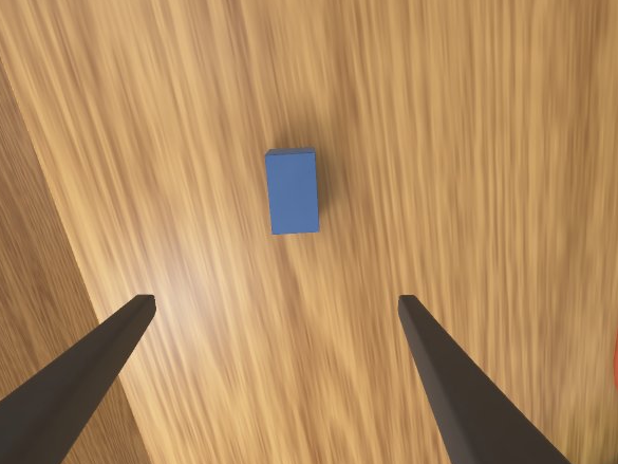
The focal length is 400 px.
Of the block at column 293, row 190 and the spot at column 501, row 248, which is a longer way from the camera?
The spot at column 501, row 248 sits farther back.
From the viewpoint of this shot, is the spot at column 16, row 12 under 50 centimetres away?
Yes.
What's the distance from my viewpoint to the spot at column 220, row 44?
It's about 23.9 centimetres away.
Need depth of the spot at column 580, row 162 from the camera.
The camera is 26.0 centimetres from the spot at column 580, row 162.
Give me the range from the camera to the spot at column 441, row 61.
I'd estimate 24.2 centimetres.
